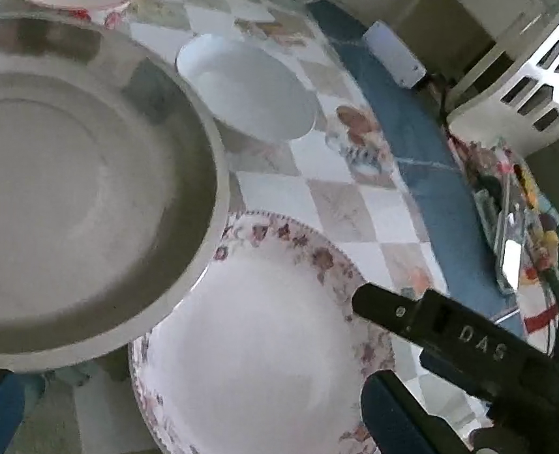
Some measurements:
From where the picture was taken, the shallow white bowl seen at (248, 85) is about three hundred twenty-three millimetres away.
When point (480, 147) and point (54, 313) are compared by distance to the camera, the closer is point (54, 313).
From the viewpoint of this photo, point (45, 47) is two hundred seventeen millimetres away.
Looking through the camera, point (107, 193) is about two hundred seven millimetres away.
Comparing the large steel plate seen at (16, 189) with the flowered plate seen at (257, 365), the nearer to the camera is the large steel plate.
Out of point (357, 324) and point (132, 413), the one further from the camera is point (357, 324).
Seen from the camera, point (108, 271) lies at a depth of one hundred ninety-one millimetres.
